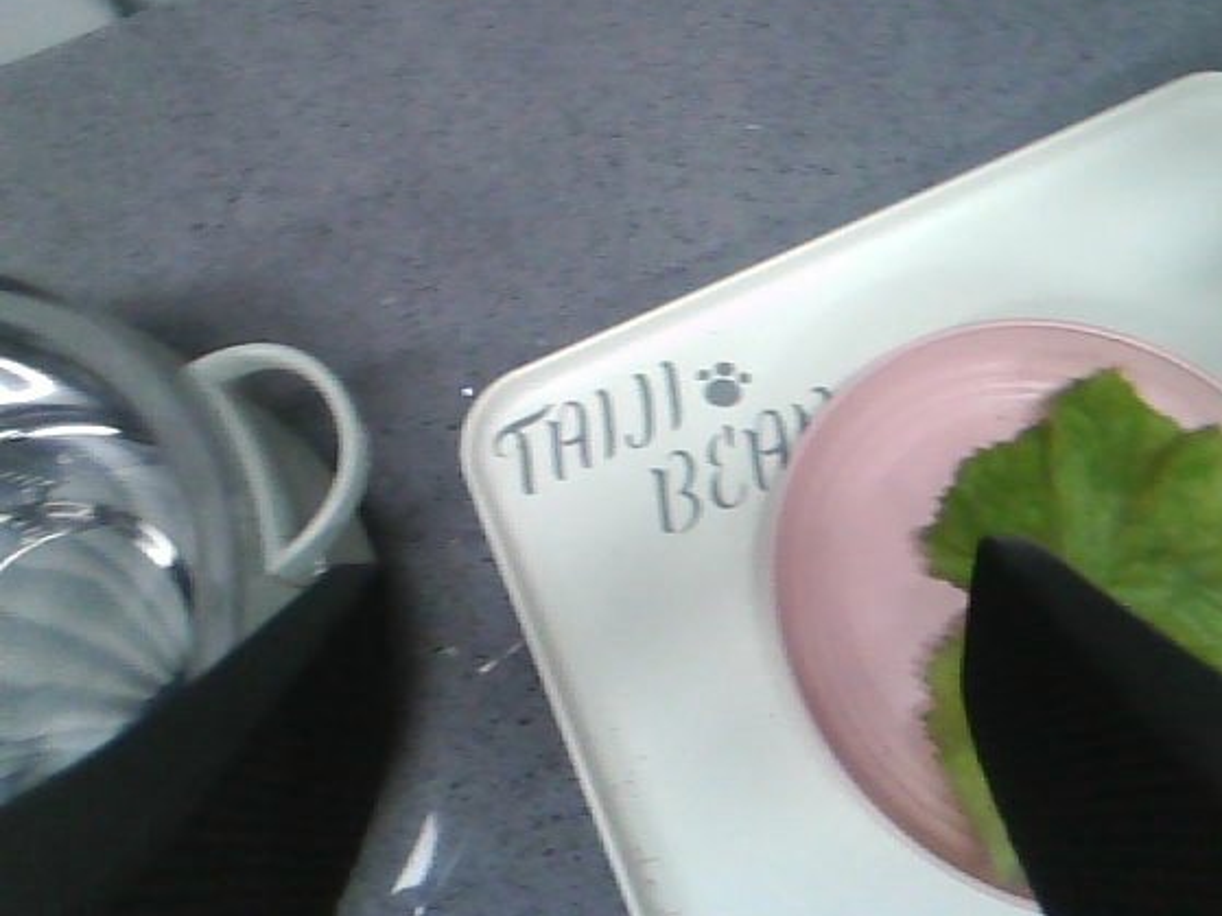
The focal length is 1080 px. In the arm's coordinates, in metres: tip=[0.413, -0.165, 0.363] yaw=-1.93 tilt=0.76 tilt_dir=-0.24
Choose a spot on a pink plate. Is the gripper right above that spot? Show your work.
Pink plate: pixel (862, 613)
Spot straight below the gripper: (738, 733)
Gap right in the picture ≈ 0.046 m
Gap up in the picture ≈ 0.042 m
Picture right, in the arm's axes = (cos(yaw), sin(yaw)) = (cos(-1.93), sin(-1.93)) = (-0.352, -0.936)
Picture up, in the arm's axes = (-sin(yaw), cos(yaw)) = (0.936, -0.352)
Move = gap right · picture right + gap up · picture up = 0.046 · (-0.352, -0.936) + 0.042 · (0.936, -0.352) = (0.023, -0.058) m
New position = tip + move = (0.413, -0.165) + (0.023, -0.058) = (0.436, -0.223) m
Length of the move = √(0.023² + (-0.058)²) = 0.062 m
Lined up (within 0.02 m)? 0.062 ≥ 0.02, so no
